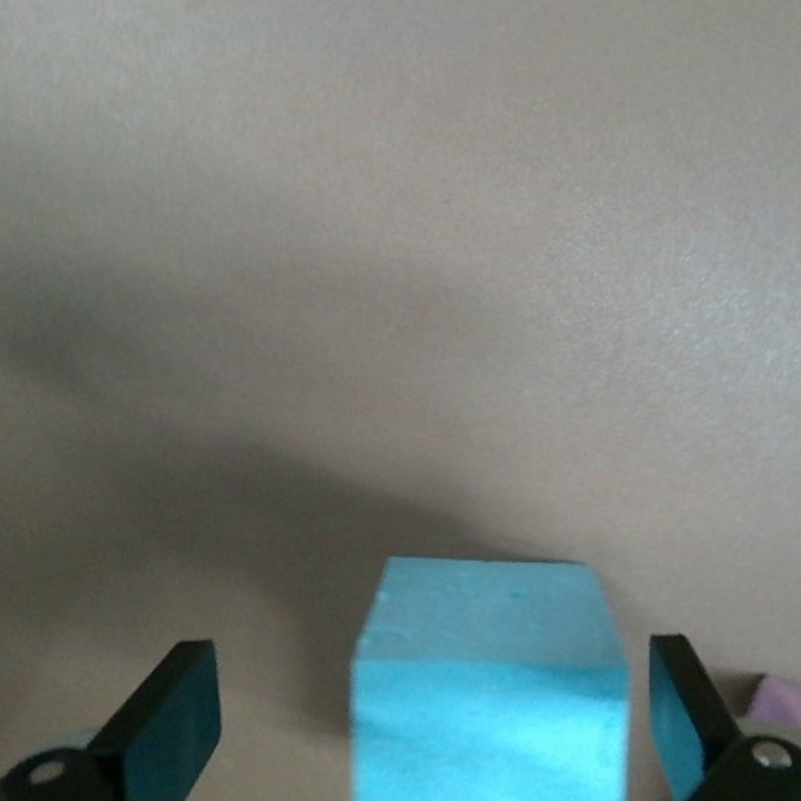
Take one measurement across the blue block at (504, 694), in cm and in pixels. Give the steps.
Real span ≈ 5.9 cm
Edge pixels: (353, 694), (627, 694)
Apparent span = 627 - 353 = 274 px
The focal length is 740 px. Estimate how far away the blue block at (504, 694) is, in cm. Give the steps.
Depth = focal length × real span / apparent span = 740 × 5.9 / 274 = 15.9 cm
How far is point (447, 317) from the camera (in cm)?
20.5
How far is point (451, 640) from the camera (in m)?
0.167
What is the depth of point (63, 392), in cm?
20.5
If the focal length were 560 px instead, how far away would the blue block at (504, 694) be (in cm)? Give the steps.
Depth = focal length × real span / apparent span = 560 × 5.9 / 274 = 12.1 cm
